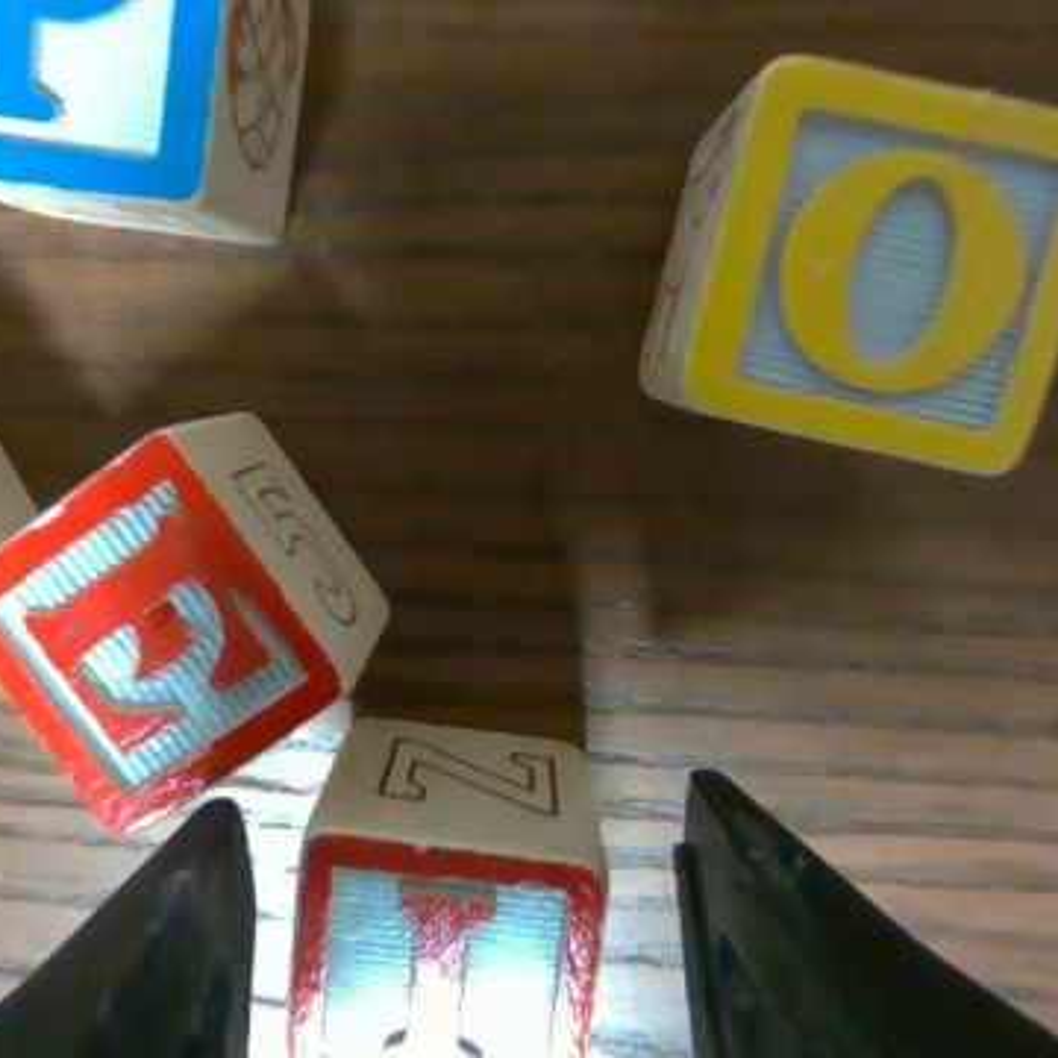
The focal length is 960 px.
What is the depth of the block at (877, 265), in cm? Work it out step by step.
Actual span: about 3.0 cm
Endpoints: (833, 442), (923, 82)
Span in the image = sqrt((923 - 833)^2 + (442 - 82)^2) = 371 px
Depth = focal length * actual span / span in the image = 960 * 3.0 / 371 = 7.8 cm
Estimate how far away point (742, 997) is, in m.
0.08
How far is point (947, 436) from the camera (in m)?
0.08
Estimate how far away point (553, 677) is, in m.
0.12
